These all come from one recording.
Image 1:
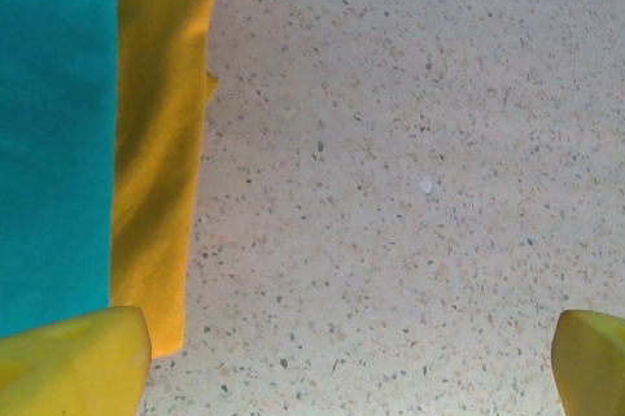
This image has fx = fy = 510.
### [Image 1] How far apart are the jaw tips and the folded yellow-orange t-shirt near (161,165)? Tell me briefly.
The folded yellow-orange t-shirt near (161,165) is 4.6in away.

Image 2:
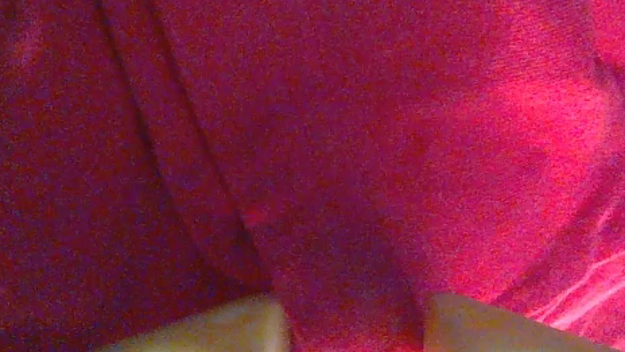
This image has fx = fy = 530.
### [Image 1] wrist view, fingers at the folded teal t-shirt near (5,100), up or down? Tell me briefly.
Up in the wrist-cam view.

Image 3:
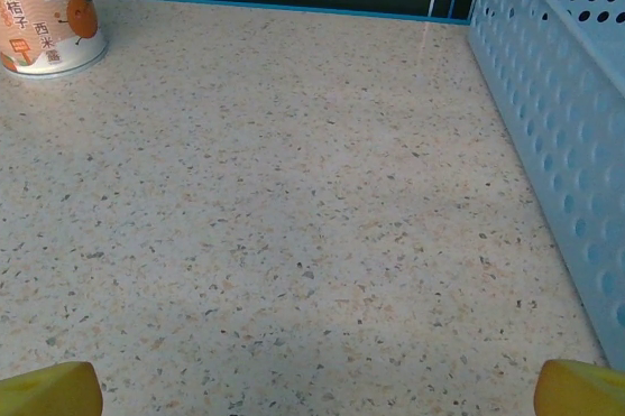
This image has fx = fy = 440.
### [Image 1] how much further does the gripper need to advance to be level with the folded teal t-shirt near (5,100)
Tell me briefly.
2.5in or so.

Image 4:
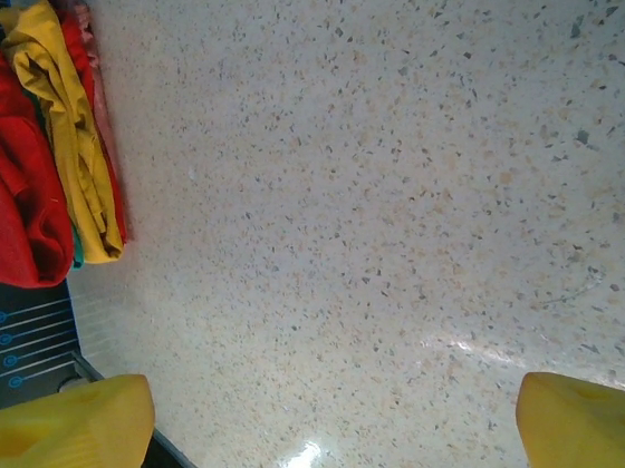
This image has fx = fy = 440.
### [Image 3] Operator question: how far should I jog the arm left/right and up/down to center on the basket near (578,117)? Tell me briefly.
4.5in right and 1.2in up, roughly.

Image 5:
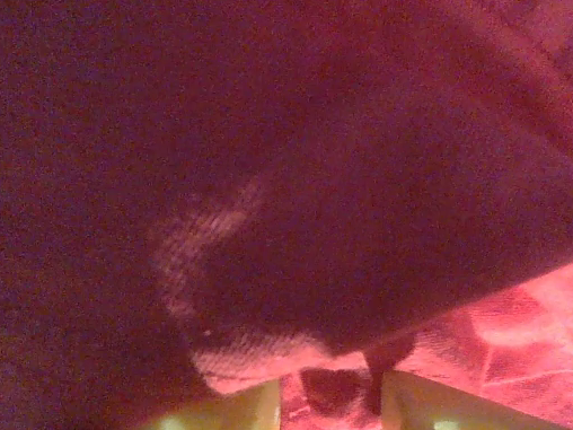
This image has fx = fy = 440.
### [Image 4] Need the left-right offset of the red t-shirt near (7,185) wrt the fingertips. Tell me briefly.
10.5in left.

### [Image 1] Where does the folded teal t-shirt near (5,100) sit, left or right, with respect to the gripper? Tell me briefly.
Left, judging by the image.

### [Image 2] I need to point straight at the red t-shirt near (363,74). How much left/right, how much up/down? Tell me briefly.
You'd go 0.0in right and 1.6in up.

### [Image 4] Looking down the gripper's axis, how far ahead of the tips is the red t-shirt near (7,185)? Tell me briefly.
10.5in or so.

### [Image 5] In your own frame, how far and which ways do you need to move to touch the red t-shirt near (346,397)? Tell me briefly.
0.2in right, 0.3in down and 0.3in forward in the gripper frame.

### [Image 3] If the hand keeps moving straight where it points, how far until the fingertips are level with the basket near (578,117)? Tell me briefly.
I'd say 4.8in.

